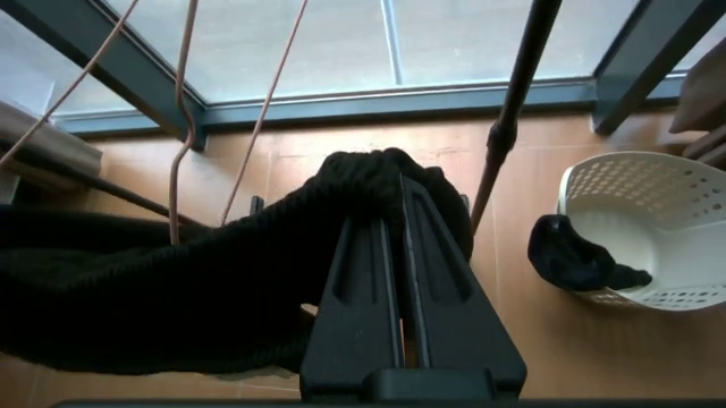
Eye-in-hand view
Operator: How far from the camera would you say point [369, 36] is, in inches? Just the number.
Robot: 48.2
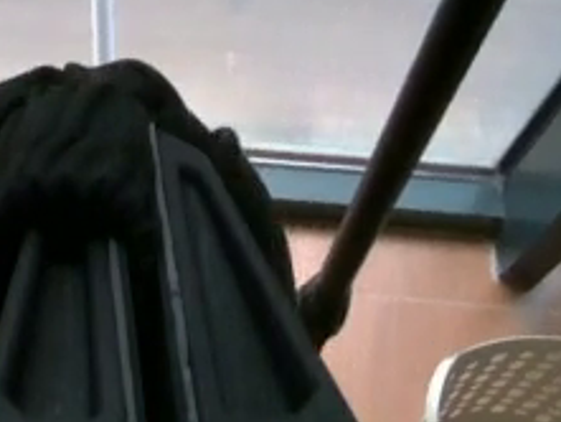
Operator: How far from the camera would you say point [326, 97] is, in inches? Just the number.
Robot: 57.1
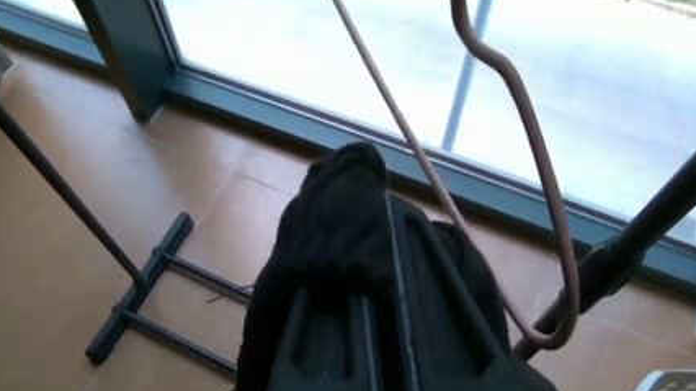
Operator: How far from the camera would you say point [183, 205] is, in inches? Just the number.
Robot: 55.5
